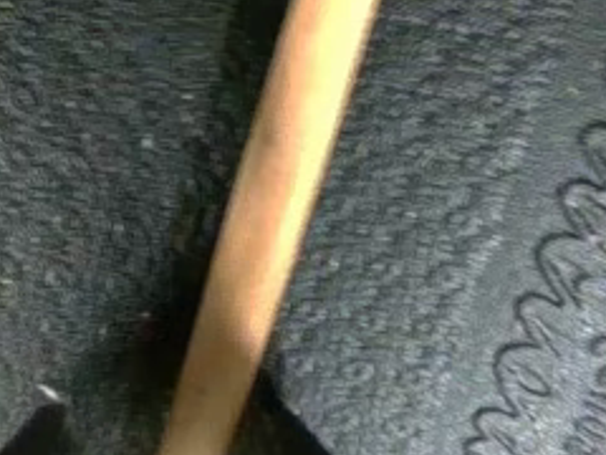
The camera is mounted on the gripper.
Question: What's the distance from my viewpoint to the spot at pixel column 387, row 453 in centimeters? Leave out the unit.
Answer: 10.2

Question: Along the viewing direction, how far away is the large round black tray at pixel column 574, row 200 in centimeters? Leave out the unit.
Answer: 9.1

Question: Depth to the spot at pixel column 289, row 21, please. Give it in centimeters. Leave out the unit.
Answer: 7.8

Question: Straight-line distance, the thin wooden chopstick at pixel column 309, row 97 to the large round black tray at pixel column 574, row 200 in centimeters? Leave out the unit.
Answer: 3.1

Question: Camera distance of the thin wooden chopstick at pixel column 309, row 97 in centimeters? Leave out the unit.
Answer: 7.9

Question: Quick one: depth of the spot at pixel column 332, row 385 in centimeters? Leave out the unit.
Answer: 9.8

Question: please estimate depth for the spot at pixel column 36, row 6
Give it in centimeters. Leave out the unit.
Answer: 7.6

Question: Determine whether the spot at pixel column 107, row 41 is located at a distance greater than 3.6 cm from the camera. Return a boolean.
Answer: true

